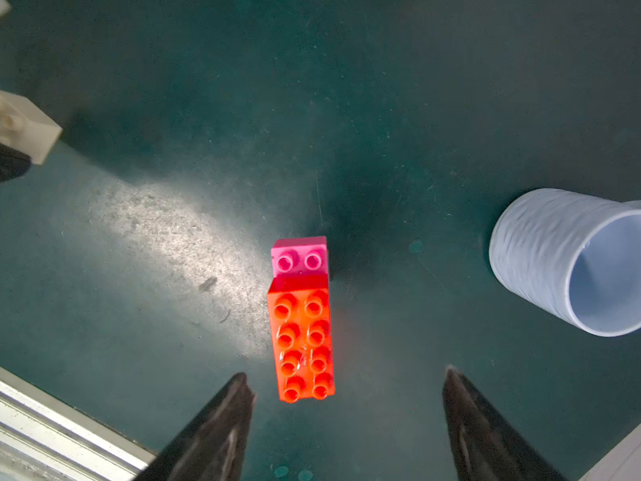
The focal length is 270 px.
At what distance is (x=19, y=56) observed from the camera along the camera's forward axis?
22.5cm

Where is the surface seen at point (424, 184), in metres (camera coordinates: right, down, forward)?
(0.100, -0.049, 0.251)

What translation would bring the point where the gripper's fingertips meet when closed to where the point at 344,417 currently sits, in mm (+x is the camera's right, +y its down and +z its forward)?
(22, 137, 211)

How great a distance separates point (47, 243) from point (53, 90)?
0.398 ft

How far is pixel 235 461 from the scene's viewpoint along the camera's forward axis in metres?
0.095

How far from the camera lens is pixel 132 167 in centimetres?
24.5

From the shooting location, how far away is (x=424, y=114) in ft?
0.779

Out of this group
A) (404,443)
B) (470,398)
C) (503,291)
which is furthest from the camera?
(404,443)

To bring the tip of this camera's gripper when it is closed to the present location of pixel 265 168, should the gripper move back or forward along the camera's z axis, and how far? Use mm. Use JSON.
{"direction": "forward", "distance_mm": 151}

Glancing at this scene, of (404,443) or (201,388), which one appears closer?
(201,388)

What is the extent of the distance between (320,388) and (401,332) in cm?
15.4

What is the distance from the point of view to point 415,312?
27.9 centimetres

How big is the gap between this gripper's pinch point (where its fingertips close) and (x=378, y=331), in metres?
0.200

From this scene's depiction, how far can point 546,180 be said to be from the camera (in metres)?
0.252

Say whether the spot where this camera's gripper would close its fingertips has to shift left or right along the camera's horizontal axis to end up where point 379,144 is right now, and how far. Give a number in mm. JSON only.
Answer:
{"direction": "right", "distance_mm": 48}

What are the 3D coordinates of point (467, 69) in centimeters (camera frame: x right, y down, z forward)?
(13.1, -14.2, 23.0)

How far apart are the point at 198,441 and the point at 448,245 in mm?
253

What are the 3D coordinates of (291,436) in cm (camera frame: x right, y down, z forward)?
(-3.2, 20.8, 31.1)

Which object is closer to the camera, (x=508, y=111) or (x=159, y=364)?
(x=508, y=111)

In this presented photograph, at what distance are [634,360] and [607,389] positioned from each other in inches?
1.80

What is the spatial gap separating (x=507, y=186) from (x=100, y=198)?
1.237 feet

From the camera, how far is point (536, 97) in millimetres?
235

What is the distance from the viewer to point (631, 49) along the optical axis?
0.745 ft

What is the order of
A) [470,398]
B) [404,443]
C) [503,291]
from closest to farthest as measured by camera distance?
[470,398] → [503,291] → [404,443]

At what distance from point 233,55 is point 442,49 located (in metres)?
0.178

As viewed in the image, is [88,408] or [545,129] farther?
[88,408]

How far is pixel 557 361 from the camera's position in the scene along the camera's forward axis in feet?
0.972
